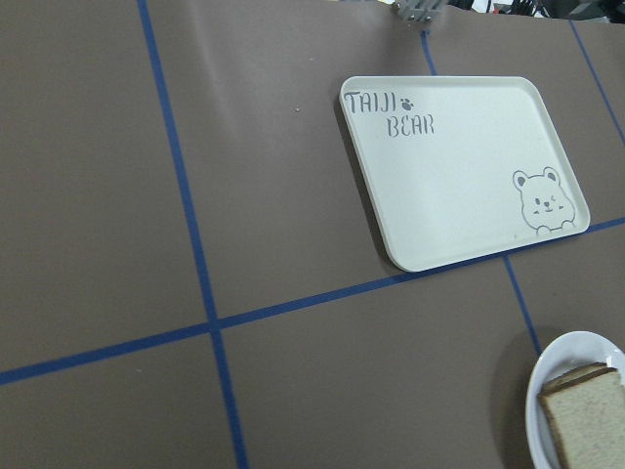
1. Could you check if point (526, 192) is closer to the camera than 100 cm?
yep
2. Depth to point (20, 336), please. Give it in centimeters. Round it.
It's about 37 cm away.
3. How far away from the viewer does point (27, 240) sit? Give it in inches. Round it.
About 16 in from the camera.
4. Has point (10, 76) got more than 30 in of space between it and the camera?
nope
